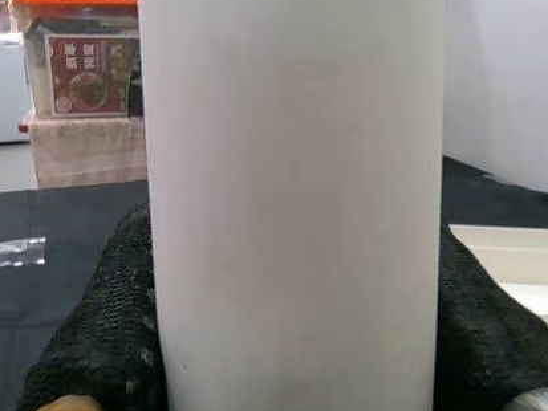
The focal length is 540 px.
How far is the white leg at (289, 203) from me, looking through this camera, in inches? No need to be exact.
2 inches.

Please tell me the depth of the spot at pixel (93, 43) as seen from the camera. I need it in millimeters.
1094 millimeters.

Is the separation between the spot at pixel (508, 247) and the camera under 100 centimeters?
Yes.

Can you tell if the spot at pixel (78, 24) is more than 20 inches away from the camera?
Yes.

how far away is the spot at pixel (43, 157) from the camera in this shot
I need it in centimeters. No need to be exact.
112 centimeters.

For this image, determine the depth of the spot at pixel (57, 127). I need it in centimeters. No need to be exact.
111 centimeters.

